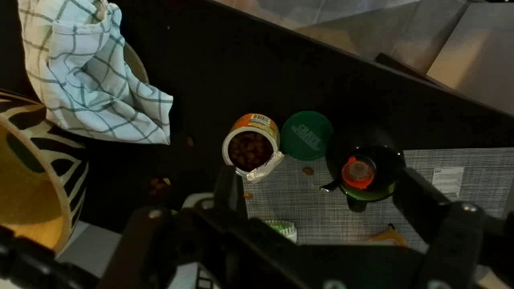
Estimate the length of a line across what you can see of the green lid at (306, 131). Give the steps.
Physical span: about 9.1 cm
Opposite edges: (297, 160), (313, 111)
Span in the image = sqrt((313 - 297)^2 + (160 - 111)^2) = 52 px
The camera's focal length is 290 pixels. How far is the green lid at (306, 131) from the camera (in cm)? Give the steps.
Distance from the camera = focal length * physical span / span in the image = 290 * 9.1 / 52 = 50.8 cm
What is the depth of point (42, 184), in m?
0.58
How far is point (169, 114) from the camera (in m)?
0.51
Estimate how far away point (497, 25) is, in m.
1.02
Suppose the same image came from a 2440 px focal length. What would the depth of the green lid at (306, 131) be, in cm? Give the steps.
Distance from the camera = focal length * physical span / span in the image = 2440 * 9.1 / 52 = 427.0 cm
